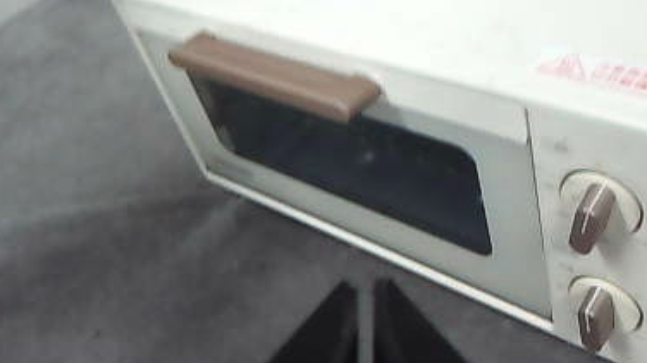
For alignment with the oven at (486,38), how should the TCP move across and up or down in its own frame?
right 2.3 inches, then down 0.9 inches

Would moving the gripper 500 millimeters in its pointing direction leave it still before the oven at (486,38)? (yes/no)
no

